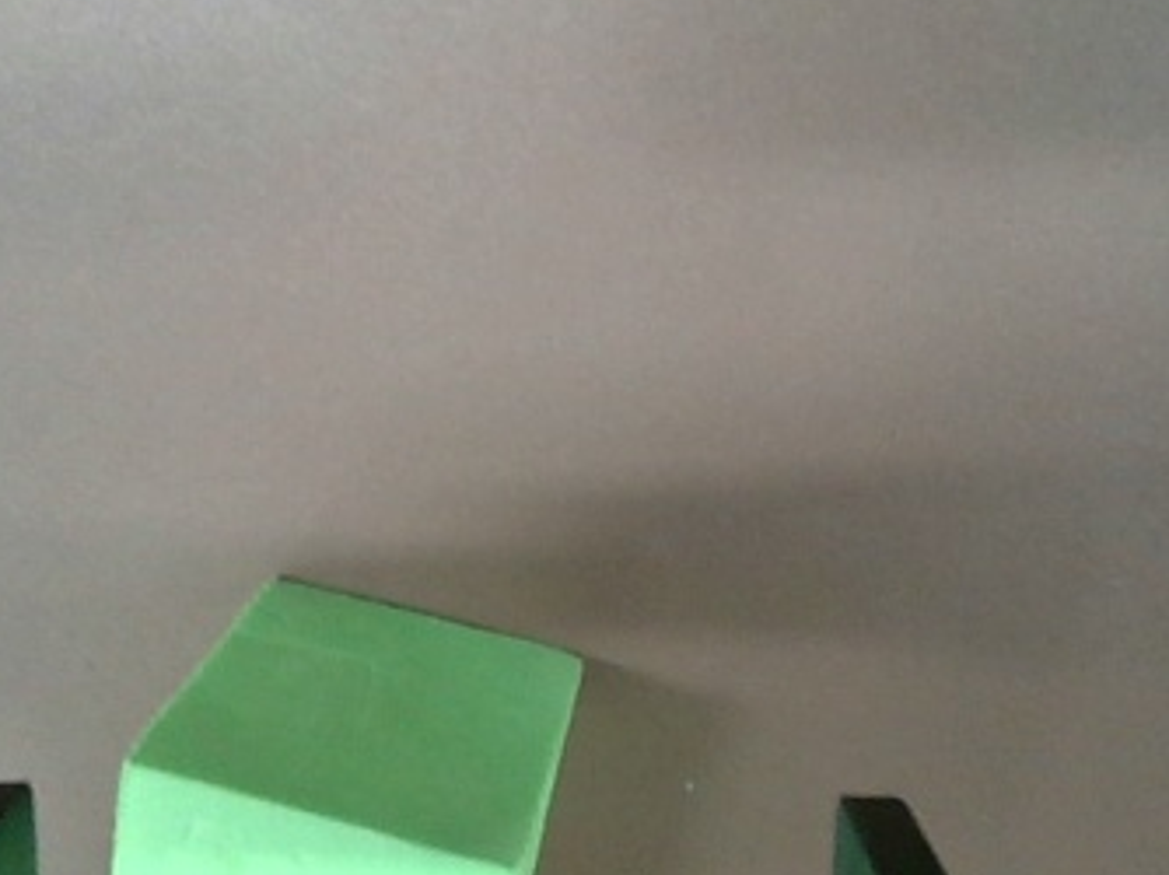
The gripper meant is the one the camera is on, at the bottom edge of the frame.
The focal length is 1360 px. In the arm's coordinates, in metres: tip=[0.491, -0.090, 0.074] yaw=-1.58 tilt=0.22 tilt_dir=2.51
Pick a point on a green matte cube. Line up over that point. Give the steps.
Green matte cube: pixel (337, 862)
Spot straight below the gripper: (521, 581)
Offset right in the image: about -0.019 m
Offset up in the image: about -0.017 m
Image right, in the arm's axes = (cos(yaw), sin(yaw)) = (cos(-1.58), sin(-1.58)) = (-0.009, -1.000)
Image up, in the arm's axes = (-sin(yaw), cos(yaw)) = (1.000, -0.009)
Move = offset right * image right + offset up * image up = -0.019 * (-0.009, -1.000) + (-0.017) * (1.000, -0.009) = (-0.017, 0.019) m
New position = tip + move = (0.491, -0.090) + (-0.017, 0.019) = (0.474, -0.071) m
Length of the move = sqrt((-0.017)^2 + 0.019^2) = 0.025 m
Already lined up (within 0.02 m)? 0.025 >= 0.02, so no
